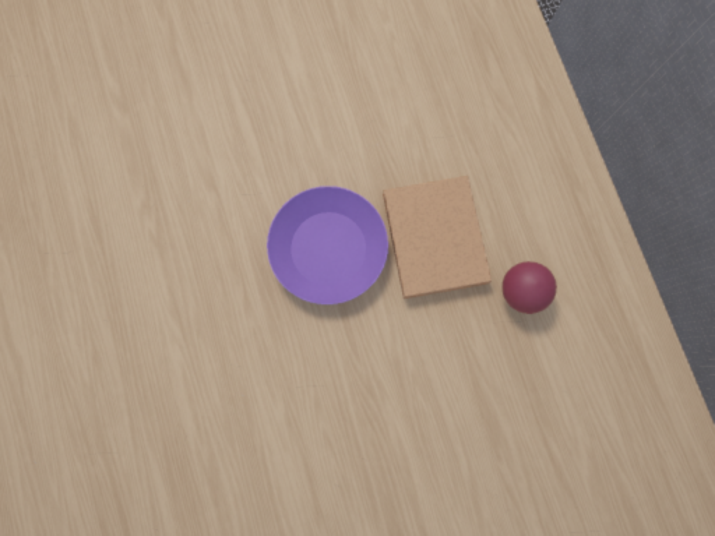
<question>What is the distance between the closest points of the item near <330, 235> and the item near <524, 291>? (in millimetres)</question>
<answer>97</answer>
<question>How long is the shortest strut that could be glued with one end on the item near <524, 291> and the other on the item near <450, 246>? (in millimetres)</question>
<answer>8</answer>
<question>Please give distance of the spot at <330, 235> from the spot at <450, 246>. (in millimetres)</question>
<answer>103</answer>
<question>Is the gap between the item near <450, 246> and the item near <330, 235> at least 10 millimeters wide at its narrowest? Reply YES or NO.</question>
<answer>NO</answer>
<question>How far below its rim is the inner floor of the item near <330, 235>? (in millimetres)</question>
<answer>17</answer>
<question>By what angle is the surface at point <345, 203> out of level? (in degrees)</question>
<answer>45</answer>
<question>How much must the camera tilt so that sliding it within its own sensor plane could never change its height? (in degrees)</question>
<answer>10</answer>
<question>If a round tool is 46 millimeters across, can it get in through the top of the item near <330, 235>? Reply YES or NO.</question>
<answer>YES</answer>
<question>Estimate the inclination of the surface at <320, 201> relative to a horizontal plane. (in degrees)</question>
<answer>44</answer>
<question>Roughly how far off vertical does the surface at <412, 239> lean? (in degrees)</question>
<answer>90</answer>
